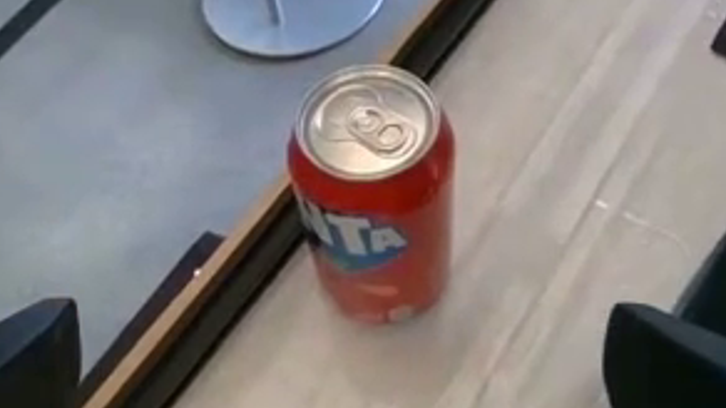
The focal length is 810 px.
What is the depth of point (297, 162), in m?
0.318
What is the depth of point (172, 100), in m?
1.749
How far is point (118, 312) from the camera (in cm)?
148.2
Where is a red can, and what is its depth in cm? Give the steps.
Location: (374, 135)
Endpoints: (297, 194), (451, 194)
Size in the image = 451 - 297 = 154 px
Real size ≈ 6.0 cm
Depth = focal length × real size / size in the image = 810 × 6.0 / 154 = 31.6 cm
